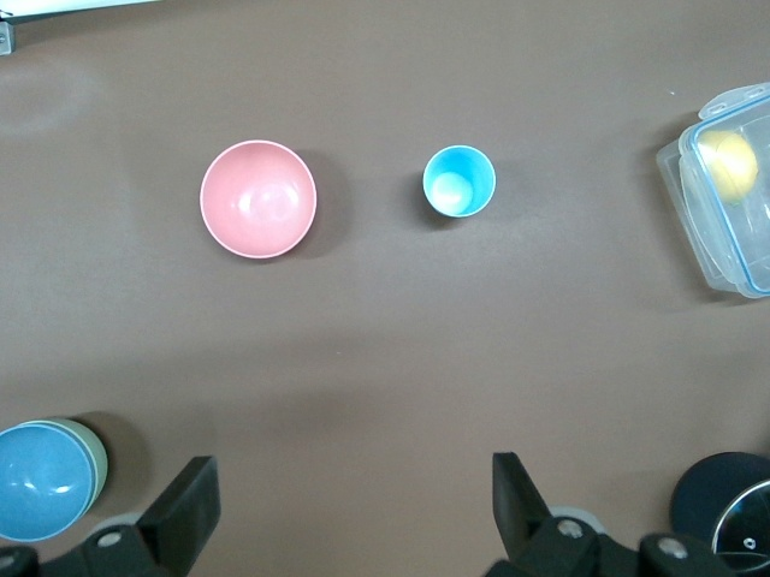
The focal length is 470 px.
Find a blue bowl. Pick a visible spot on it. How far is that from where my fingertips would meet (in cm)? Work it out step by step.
Where the fingertips would meet: at (357, 459), depth: about 16.4 cm
Blue bowl: at (42, 483), depth: about 57.0 cm
Ahead = object depth - fingertip depth = 57.0 - 16.4 = 40.6 cm
Right of the fingertips: about -41.6 cm
Down from the fingertips: about 18.0 cm
Straight-line distance = sqrt(ahead^2 + right^2 + down^2) = sqrt(40.6^2 + (-41.6)^2 + 18.0^2) = 60.9 cm
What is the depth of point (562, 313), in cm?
57.4
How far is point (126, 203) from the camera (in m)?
0.586
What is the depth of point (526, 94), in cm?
56.3
